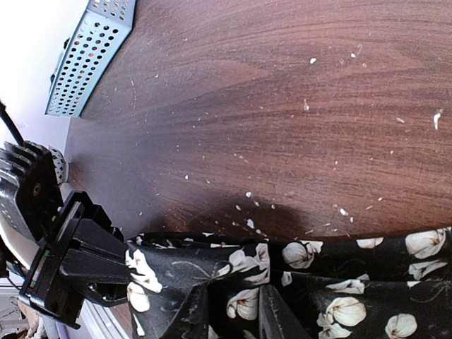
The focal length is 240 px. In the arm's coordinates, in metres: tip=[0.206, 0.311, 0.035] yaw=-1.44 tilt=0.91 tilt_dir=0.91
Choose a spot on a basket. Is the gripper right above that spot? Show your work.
Basket: pixel (104, 27)
Where the gripper would land: (233, 296)
Offset right in the picture ≈ -0.220 m
Offset up in the picture ≈ 0.291 m
Picture right, in the arm's axes = (cos(yaw), sin(yaw)) = (cos(-1.44), sin(-1.44)) = (0.130, -0.991)
Picture up, in the arm's axes = (-sin(yaw), cos(yaw)) = (0.991, 0.130)
Move = offset right × picture right + offset up × picture up = -0.220 × (0.130, -0.991) + 0.291 × (0.991, 0.130) = (0.260, 0.256) m
Goal = tip + move = (0.206, 0.311) + (0.260, 0.256) = (0.466, 0.567) m
Length of the move = √(0.260² + 0.256²) = 0.365 m
Lined up (within 0.02 m)? 0.365 ≥ 0.02, so no
